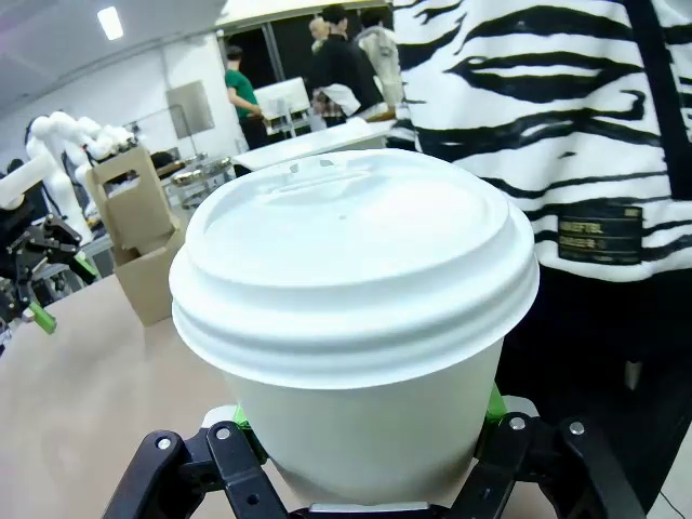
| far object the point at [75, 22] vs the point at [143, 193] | The point at [75, 22] |
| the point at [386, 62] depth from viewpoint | 2.87 m |
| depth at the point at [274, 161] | 1.47 m |
